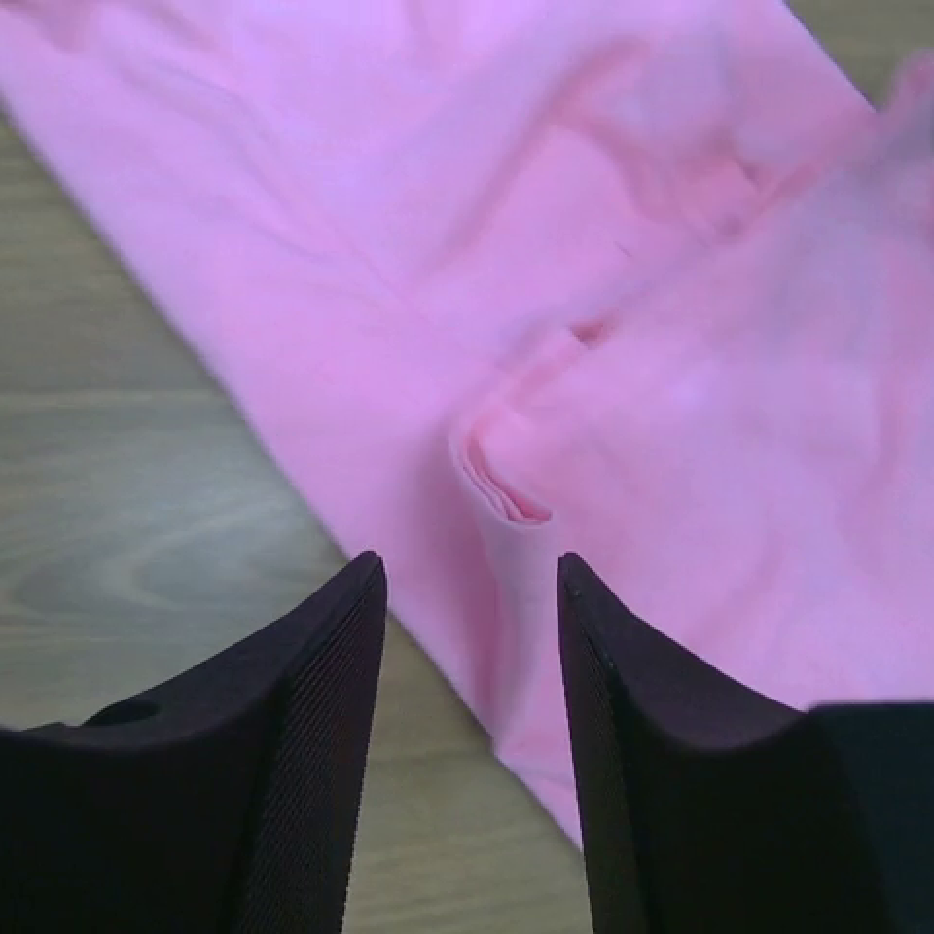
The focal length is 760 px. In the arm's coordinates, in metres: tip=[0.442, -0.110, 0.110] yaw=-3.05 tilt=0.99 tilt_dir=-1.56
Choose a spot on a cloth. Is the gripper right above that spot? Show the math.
Cloth: pixel (543, 281)
Going straight down, the gripper lands at: (443, 557)
Error right in the picture ≈ 0.032 m
Error up in the picture ≈ 0.090 m
Picture right, in the arm's axes = (cos(yaw), sin(yaw)) = (cos(-3.05), sin(-3.05)) = (-0.996, -0.091)
Picture up, in the arm's axes = (-sin(yaw), cos(yaw)) = (0.091, -0.996)
Move = error right × picture right + error up × picture up = 0.032 × (-0.996, -0.091) + 0.090 × (0.091, -0.996) = (-0.024, -0.093) m
New position = tip + move = (0.442, -0.110) + (-0.024, -0.093) = (0.418, -0.203) m
Length of the move = √((-0.024)² + (-0.093)²) = 0.096 m
Lined up (within 0.02 m)? 0.096 ≥ 0.02, so no
